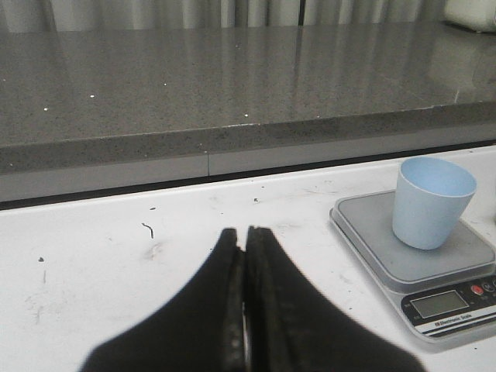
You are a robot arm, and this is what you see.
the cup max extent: 100 mm.
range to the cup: 396 mm.
